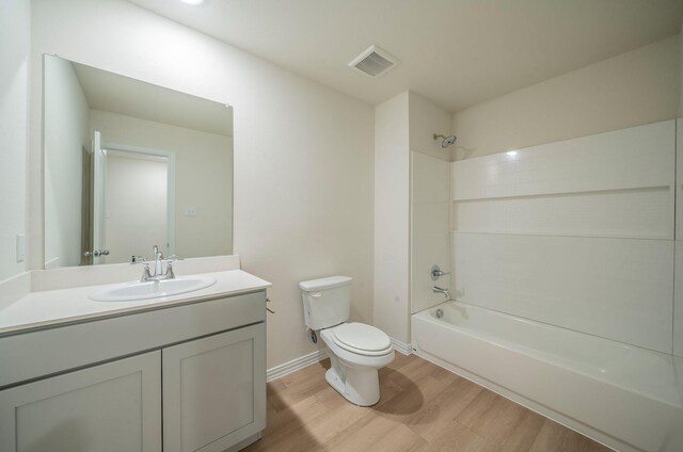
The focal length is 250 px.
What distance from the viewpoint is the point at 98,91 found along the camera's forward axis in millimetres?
1339

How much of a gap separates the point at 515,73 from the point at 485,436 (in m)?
2.60

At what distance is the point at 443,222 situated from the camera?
2609 mm

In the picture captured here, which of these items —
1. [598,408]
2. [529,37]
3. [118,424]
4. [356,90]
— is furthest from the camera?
[356,90]

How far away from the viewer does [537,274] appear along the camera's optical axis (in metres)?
2.12

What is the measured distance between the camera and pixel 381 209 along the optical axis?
2.55 m

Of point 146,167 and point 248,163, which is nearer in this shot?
point 146,167

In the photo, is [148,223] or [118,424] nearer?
[118,424]

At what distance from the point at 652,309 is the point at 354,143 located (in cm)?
248

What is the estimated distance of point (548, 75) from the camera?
206cm

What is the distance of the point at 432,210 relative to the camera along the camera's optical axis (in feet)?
8.16

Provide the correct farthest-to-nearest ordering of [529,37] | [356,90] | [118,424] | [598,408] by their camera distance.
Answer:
[356,90] > [529,37] > [598,408] > [118,424]

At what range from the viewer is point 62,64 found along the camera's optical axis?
1.25 meters

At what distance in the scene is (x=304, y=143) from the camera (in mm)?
2094

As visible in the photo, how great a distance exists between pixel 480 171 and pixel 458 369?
1.81 meters

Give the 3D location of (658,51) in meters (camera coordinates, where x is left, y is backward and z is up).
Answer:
(-2.11, -1.67, 1.16)

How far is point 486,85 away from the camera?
223cm

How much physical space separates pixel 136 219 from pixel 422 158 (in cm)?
225

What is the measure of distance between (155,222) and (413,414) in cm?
199

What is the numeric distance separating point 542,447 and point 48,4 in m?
3.39

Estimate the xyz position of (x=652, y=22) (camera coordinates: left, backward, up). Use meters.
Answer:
(-1.89, -1.52, 1.23)

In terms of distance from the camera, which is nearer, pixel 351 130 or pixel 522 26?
pixel 522 26

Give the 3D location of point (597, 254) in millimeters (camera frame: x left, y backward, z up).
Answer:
(-1889, -1849, -209)
